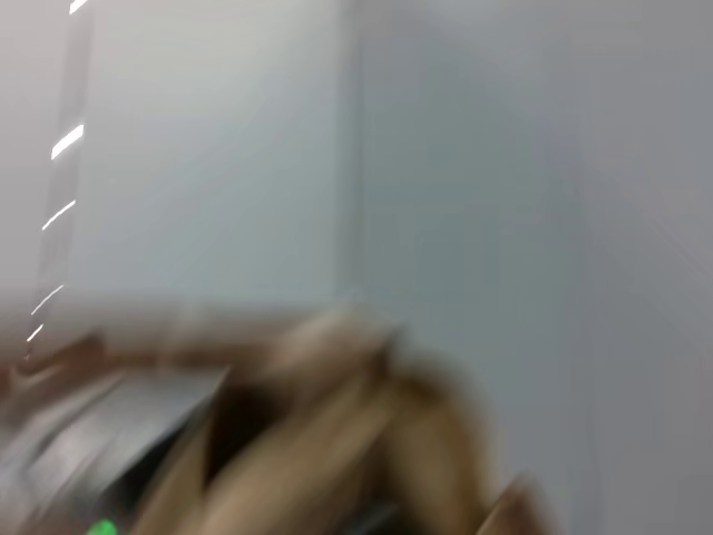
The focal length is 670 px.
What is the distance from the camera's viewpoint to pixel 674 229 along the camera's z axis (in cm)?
43.9

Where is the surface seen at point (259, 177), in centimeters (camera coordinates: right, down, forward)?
(-6.9, -6.0, 44.2)

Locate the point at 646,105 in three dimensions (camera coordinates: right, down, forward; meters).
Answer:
(0.190, -0.111, 0.459)

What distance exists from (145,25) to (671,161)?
1.186ft

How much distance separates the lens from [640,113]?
0.458 metres

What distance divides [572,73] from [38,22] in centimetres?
35.9

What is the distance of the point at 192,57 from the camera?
0.457 metres

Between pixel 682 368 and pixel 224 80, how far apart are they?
1.138ft

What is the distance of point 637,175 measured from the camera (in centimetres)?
44.8

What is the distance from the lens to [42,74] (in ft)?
1.450

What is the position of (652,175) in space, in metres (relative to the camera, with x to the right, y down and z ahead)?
(0.189, -0.062, 0.447)

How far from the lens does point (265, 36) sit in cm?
46.6

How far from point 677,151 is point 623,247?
0.251 feet

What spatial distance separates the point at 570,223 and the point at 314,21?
0.731ft

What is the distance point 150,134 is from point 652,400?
358 millimetres

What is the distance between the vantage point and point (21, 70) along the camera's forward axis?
44.1 centimetres

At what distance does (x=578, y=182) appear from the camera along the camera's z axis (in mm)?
450

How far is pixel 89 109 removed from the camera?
1.446 feet
